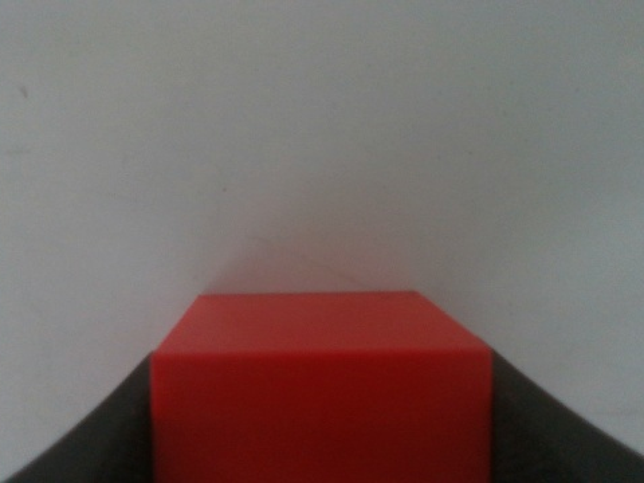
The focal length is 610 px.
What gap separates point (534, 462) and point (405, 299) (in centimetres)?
5.9

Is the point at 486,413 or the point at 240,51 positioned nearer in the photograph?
the point at 486,413

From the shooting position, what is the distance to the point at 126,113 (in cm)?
13.2

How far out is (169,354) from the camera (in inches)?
3.68

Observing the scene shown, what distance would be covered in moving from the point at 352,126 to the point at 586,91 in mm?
54

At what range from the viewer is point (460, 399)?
98 millimetres

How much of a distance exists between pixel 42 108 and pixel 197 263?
0.048m

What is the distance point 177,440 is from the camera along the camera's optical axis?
0.308 ft

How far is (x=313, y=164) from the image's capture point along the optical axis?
138 millimetres

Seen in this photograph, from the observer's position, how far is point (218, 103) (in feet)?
0.440

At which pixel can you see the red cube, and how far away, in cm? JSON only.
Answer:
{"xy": [322, 383], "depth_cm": 9.5}

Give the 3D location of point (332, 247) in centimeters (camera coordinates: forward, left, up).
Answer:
(14.1, -0.2, -0.1)

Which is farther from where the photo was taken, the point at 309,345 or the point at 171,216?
the point at 171,216

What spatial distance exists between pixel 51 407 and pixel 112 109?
0.230 ft

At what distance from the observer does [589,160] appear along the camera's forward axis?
14.3 cm

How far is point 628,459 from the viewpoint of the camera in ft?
0.255

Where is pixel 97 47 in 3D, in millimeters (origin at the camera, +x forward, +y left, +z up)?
(130, 48, 42)

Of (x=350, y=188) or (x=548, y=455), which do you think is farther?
(x=350, y=188)
